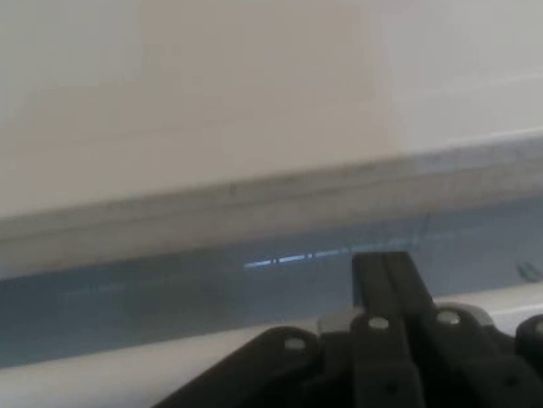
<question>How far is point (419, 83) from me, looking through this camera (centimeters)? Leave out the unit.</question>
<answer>24.0</answer>
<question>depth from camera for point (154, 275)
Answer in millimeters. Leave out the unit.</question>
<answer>520</answer>
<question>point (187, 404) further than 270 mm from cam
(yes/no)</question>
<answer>no</answer>
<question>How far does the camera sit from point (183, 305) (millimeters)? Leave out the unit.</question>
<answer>514</answer>
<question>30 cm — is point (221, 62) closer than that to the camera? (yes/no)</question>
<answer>yes</answer>
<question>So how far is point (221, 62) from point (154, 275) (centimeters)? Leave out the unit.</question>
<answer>29.9</answer>
